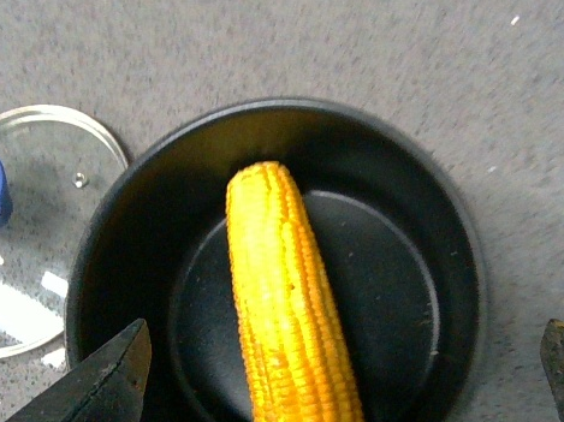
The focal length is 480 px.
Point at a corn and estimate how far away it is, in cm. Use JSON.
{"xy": [308, 411], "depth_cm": 20.8}
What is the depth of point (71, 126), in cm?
32.8
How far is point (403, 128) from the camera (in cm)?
28.8
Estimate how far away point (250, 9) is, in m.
0.335
